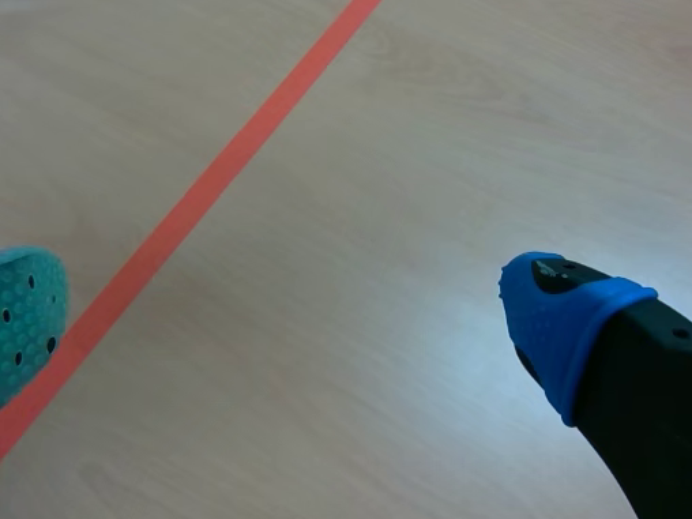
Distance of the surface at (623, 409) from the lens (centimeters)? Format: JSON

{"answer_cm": 8.0}

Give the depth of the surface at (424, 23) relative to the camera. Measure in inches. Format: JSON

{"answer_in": 15.9}

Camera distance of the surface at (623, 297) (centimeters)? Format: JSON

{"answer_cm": 8.1}

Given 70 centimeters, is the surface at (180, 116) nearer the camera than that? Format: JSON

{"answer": true}

